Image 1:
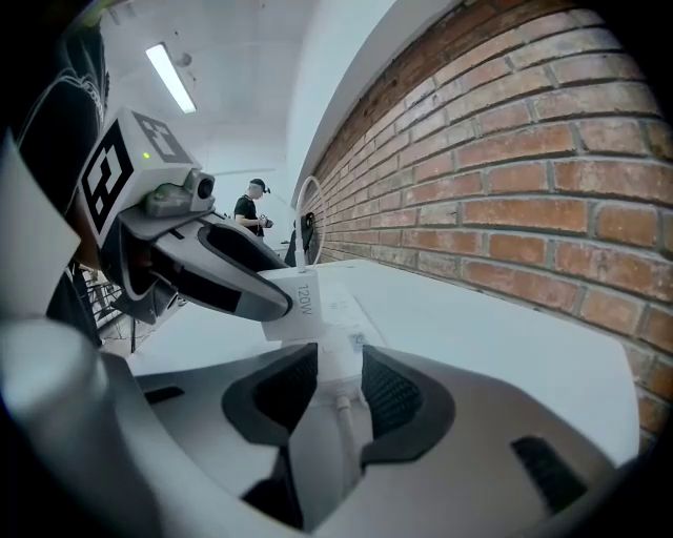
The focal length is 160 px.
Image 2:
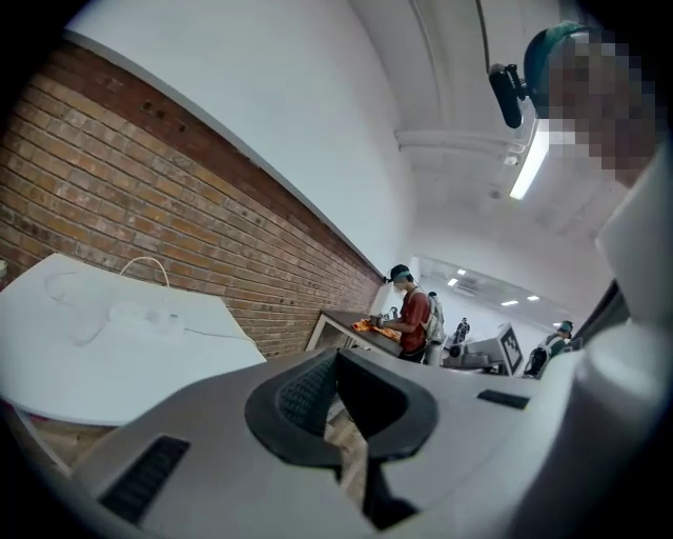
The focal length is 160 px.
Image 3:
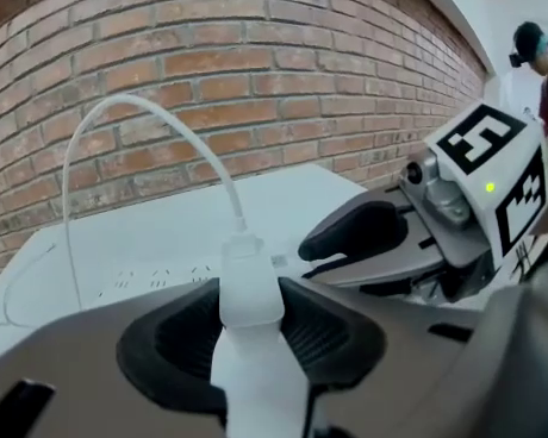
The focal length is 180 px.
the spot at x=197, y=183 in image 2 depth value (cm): 49.7
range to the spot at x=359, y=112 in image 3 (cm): 47.7
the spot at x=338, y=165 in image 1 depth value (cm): 82.5
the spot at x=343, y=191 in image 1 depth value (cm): 81.6
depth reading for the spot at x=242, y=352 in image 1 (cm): 16.4
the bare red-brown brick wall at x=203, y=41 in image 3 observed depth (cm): 23.3
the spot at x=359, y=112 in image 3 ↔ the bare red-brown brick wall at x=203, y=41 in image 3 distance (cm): 47.4
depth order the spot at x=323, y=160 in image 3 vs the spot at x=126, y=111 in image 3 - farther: spot at x=323, y=160 in image 3
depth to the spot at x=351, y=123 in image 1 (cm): 60.9
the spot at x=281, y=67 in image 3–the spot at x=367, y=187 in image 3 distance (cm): 53.9
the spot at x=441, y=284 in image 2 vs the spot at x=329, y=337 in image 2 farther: spot at x=441, y=284 in image 2
